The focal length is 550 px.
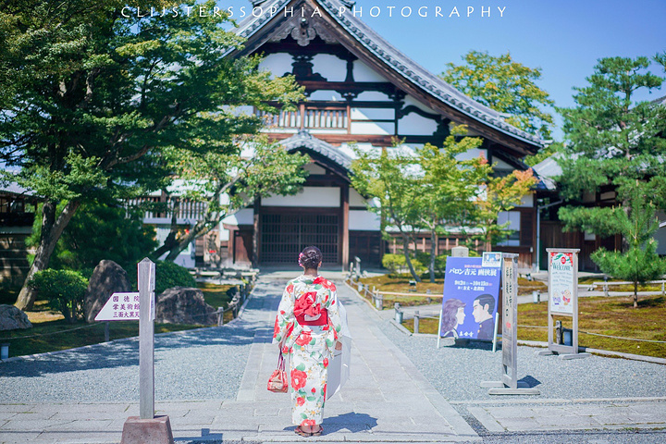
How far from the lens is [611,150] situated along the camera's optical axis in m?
19.6

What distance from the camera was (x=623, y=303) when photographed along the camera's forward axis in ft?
44.7

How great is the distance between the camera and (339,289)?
1820cm

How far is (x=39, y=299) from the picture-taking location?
1399 centimetres

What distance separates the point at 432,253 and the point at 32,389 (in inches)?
521

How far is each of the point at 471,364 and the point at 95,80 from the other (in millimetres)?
9791

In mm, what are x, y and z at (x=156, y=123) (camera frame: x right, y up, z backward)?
(-4000, 2236, -12406)

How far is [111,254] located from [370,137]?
1103 centimetres

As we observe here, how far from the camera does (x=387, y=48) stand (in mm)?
21891

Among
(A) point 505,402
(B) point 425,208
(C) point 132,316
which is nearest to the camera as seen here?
(C) point 132,316

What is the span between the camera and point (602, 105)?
59.0 feet

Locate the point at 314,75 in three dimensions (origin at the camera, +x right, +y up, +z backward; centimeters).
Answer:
(-71, 579, -2159)

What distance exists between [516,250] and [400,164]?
24.8ft

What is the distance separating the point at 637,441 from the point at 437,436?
6.43 ft

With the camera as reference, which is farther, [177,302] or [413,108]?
[413,108]

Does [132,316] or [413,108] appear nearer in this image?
[132,316]

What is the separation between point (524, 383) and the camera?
7367 mm

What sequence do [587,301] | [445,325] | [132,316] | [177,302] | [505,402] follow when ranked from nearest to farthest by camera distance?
[132,316], [505,402], [445,325], [177,302], [587,301]

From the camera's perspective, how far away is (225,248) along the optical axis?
22.2 m

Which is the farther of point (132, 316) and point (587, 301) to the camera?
point (587, 301)

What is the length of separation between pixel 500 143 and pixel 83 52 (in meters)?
15.0

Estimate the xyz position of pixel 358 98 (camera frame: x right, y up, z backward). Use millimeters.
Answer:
(1005, 4878, -21594)

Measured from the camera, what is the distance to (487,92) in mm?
31000
